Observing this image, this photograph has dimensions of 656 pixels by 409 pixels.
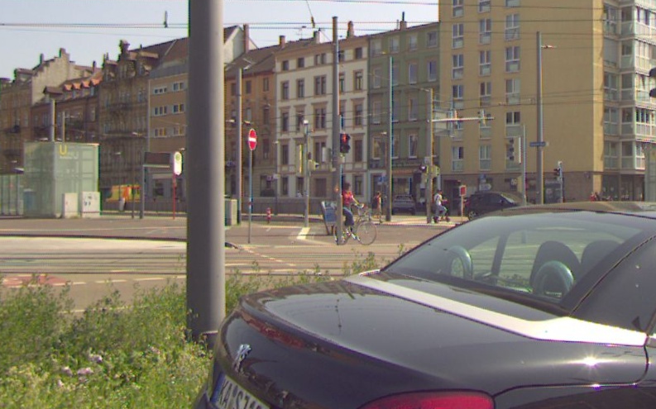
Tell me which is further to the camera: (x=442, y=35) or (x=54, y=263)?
(x=442, y=35)

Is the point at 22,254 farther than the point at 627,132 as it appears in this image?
No

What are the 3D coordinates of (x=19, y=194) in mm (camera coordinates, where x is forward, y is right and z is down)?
(49001, -18110, -579)

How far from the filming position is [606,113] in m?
66.0

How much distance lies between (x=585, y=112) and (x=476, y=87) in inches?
439

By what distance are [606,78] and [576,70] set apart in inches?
175

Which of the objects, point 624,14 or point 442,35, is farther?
point 442,35

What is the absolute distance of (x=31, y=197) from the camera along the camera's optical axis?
4828 centimetres

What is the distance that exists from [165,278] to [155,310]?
0.34 m

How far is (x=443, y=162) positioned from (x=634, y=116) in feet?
55.9

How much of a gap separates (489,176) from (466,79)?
8744 millimetres

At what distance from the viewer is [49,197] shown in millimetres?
46820

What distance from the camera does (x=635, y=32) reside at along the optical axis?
6633cm

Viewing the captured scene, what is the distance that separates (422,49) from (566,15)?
15152mm

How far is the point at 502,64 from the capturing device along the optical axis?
70.1 metres

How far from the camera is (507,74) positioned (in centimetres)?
6907

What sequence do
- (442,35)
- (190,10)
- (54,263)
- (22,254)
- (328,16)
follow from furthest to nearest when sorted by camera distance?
(442,35)
(328,16)
(22,254)
(54,263)
(190,10)

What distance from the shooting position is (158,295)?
25.8 ft

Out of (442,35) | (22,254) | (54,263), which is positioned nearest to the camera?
(54,263)

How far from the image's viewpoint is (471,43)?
7169 cm

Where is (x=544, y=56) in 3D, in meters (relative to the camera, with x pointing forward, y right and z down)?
(66.38, 18.01, -11.78)

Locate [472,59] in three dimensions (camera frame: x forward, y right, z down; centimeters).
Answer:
(7177, 1296, -1252)

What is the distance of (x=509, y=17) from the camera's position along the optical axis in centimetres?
6918
